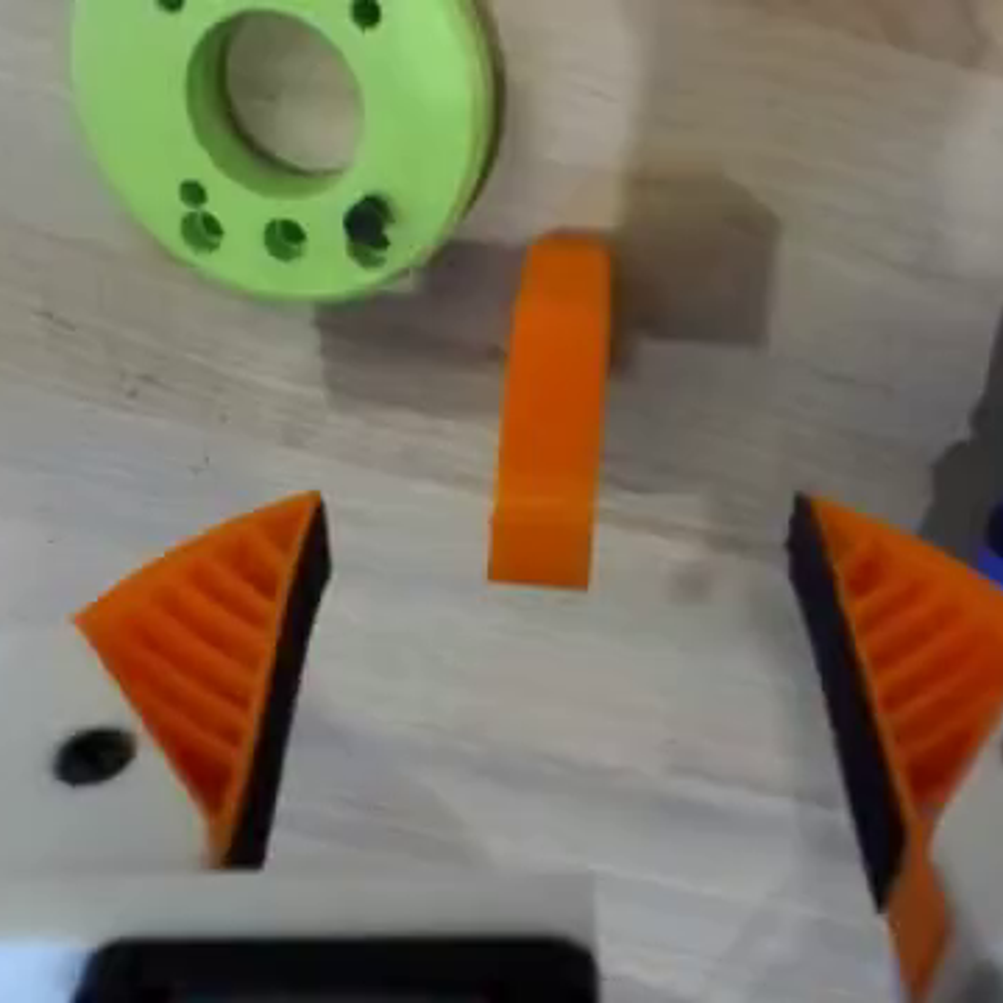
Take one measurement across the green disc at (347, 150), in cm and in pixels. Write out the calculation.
Real span ≈ 8.6 cm
Opposite edges: (96, 150), (488, 150)
Span in pixels = 488 − 96 = 392 px
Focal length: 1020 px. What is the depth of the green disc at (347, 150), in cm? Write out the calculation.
Distance from the camera = focal length × real span ÷ span in pixels = 1020 × 8.6 ÷ 392 = 22.4 cm
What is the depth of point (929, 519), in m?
0.283
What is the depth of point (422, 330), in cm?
26.1
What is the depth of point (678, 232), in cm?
24.4
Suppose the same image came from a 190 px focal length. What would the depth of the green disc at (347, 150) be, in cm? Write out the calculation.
Distance from the camera = focal length × real span ÷ span in pixels = 190 × 8.6 ÷ 392 = 4.2 cm
